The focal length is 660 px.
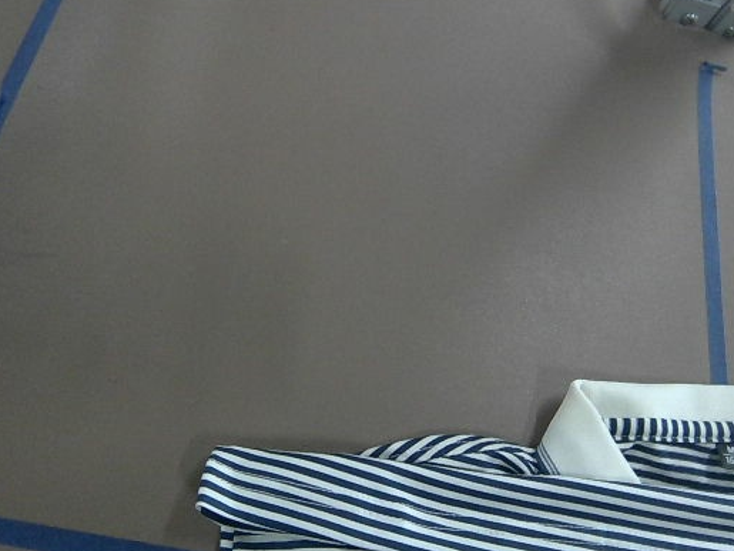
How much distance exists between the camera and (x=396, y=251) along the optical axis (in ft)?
1.146

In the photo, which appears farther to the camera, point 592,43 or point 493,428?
point 592,43

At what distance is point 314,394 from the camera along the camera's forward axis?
31.5cm

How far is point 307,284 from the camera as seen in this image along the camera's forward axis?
0.335 metres

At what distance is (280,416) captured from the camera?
0.309 m

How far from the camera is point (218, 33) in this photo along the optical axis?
383 millimetres

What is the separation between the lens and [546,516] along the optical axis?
299 mm

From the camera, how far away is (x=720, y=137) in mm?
415

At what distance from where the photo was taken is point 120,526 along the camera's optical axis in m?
0.282

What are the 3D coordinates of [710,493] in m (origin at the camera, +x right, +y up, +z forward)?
(0.165, -0.105, 0.316)

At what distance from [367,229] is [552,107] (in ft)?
0.480

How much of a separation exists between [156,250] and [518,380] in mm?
192

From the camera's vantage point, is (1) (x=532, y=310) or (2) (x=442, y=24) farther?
(2) (x=442, y=24)

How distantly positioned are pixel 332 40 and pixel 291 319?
17.5 cm

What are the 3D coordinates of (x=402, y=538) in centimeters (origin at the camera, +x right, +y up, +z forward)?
(1.5, -11.4, 28.8)

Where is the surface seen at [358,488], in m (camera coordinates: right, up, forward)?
(-0.004, -0.094, 0.294)

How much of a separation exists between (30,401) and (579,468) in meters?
0.250

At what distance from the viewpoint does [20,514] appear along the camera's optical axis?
277mm

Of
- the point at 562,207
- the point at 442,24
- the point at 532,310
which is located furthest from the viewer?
the point at 442,24

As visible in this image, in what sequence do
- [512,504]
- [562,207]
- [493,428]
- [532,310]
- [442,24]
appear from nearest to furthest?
[512,504] < [493,428] < [532,310] < [562,207] < [442,24]

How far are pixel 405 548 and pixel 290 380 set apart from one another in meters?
0.091

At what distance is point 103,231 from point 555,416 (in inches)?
9.38

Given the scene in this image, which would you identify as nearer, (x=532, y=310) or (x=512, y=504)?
(x=512, y=504)
